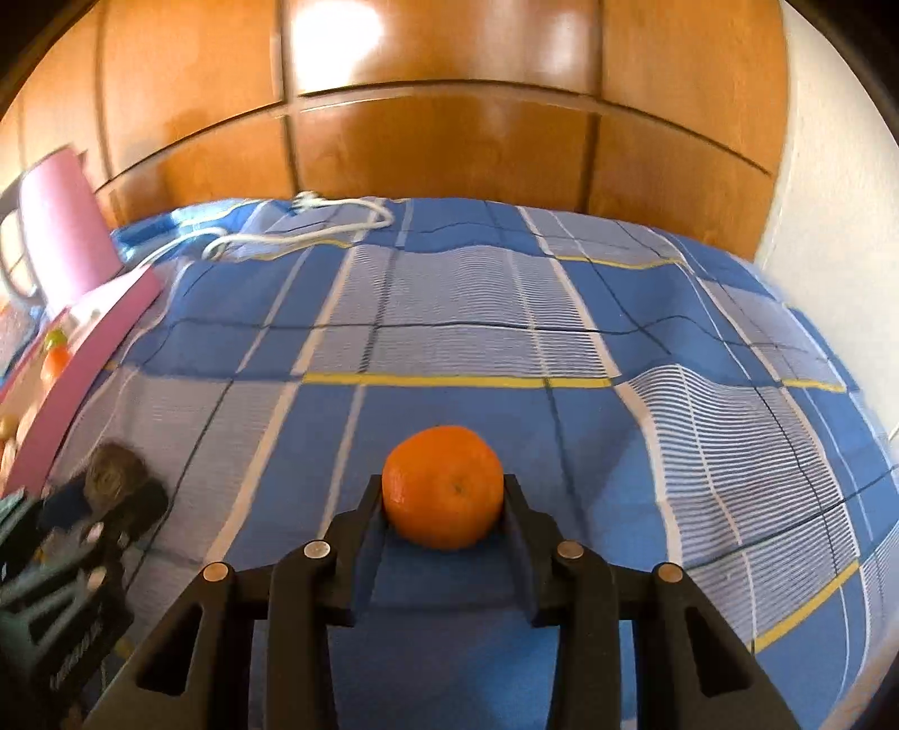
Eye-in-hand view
Planning a pinch grasp on the orange @ 442,486: how wide is it?
1. 0.037 m 2. 0.023 m 3. 0.060 m 4. 0.014 m
1.
